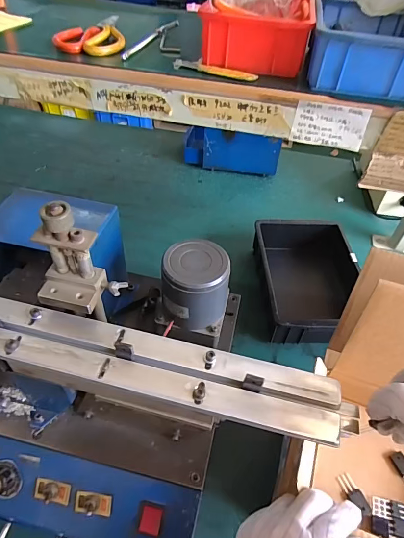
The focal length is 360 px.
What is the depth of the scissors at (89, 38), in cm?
50.5
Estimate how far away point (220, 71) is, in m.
0.428
